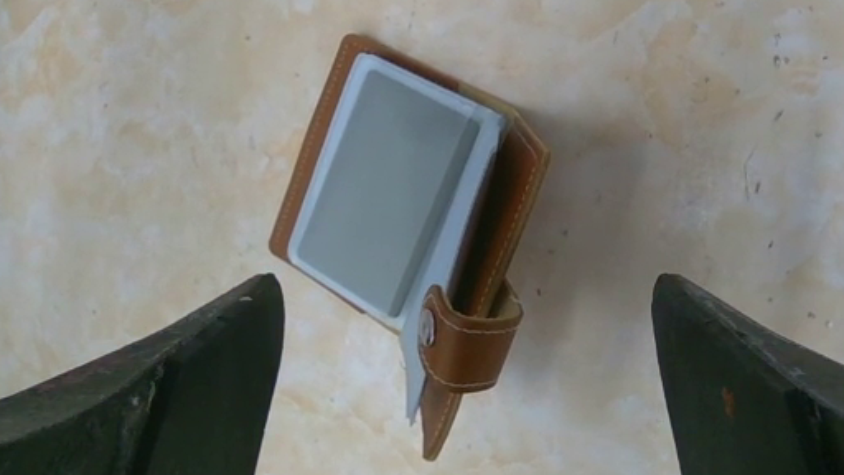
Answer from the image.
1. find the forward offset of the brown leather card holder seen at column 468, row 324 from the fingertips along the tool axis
0.016 metres
